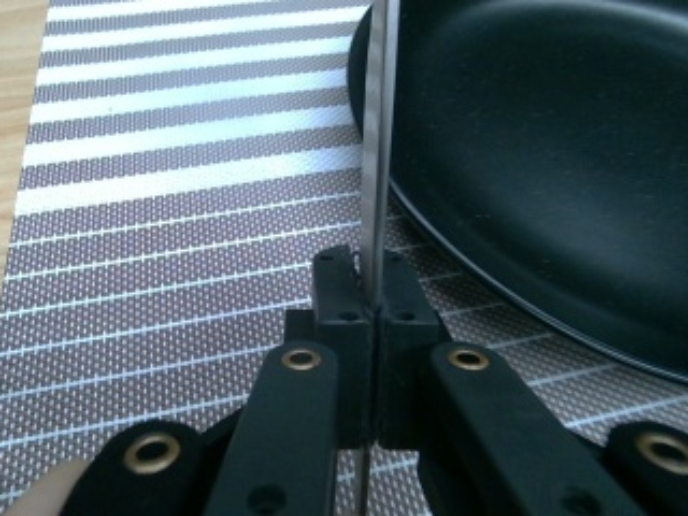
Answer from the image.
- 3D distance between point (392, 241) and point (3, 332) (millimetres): 122
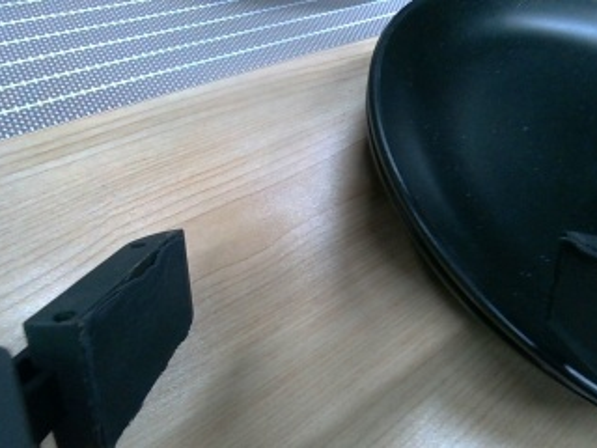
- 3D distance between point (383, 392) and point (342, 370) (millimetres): 14
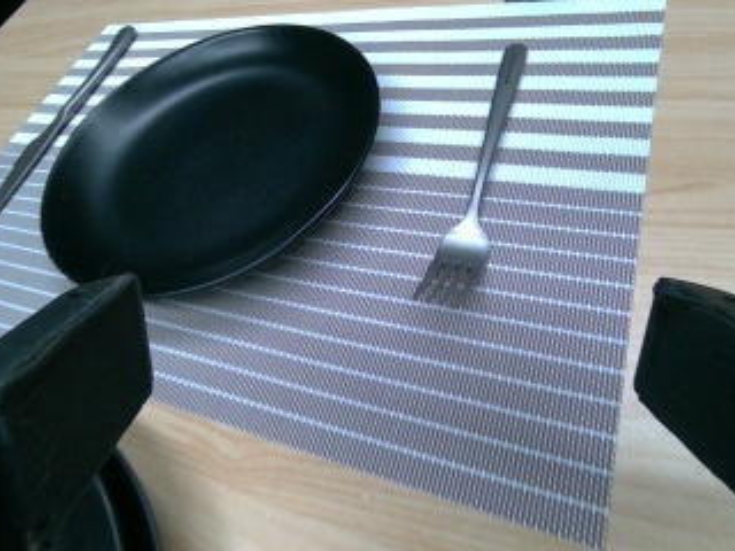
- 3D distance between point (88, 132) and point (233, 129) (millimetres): 100
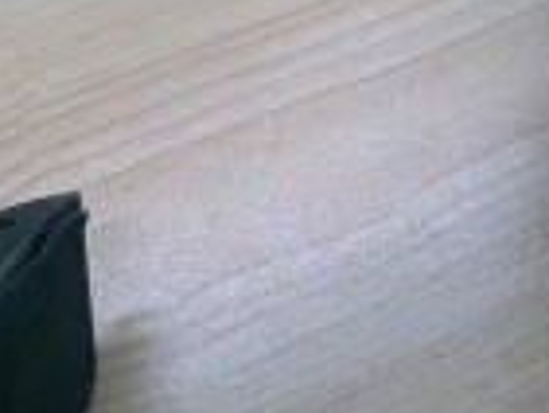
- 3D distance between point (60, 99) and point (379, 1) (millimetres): 51
